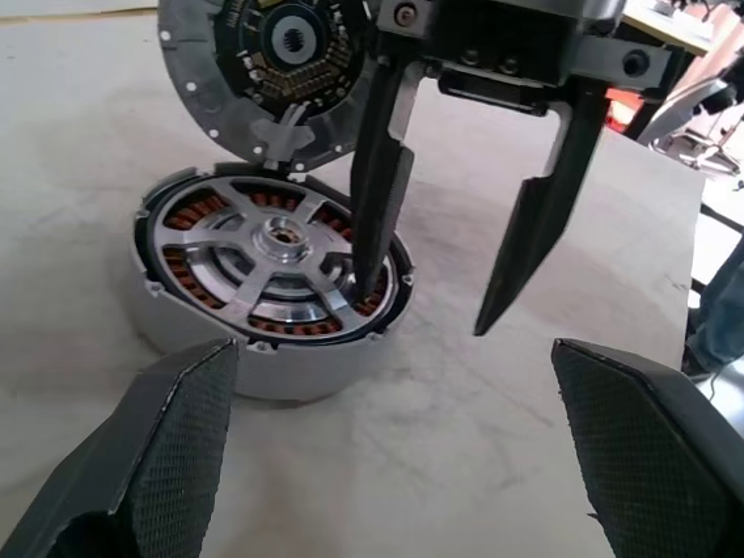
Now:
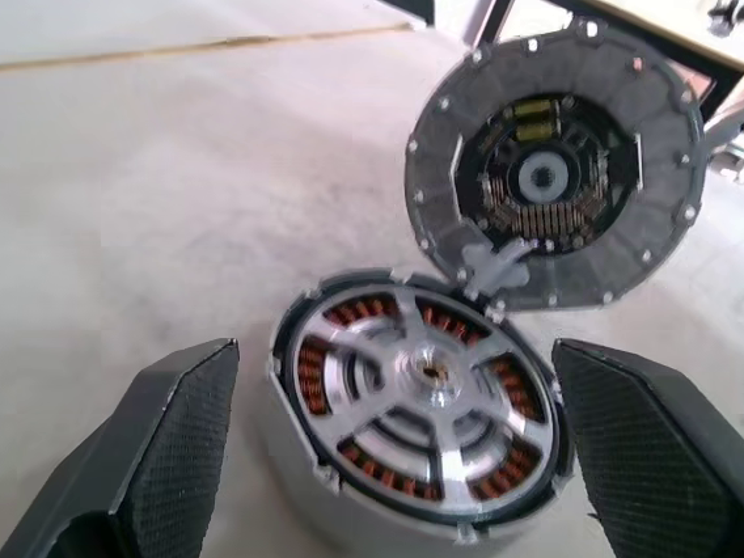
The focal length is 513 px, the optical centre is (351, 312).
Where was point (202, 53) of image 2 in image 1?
[107, 16]
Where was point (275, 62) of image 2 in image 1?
hidden
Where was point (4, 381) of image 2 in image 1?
out of view
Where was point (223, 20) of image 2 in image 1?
out of view
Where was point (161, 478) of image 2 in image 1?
on the gripper
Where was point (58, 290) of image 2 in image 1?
out of view
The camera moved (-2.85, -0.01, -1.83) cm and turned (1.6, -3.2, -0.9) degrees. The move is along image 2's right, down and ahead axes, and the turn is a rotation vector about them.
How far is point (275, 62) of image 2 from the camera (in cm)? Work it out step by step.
Same point in image 1: hidden, so can't triangulate
Depth by eye: about 35.9 cm
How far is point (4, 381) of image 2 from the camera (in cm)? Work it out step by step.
Same point in image 1: out of view, so can't triangulate
Depth by eye: about 13.9 cm
